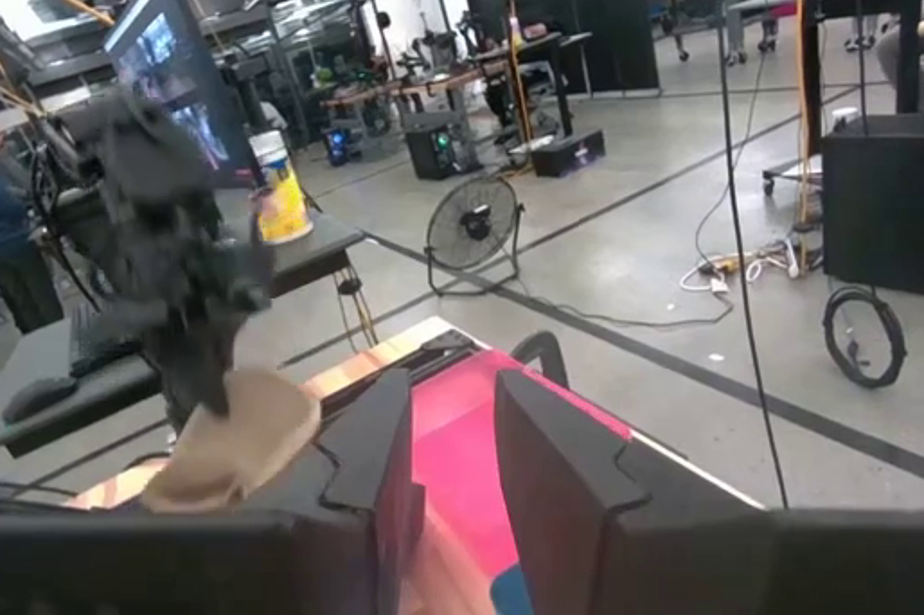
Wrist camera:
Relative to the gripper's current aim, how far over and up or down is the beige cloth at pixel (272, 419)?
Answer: 10.8 cm to the left; 18.6 cm down
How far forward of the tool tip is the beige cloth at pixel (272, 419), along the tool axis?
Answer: 28.1 cm
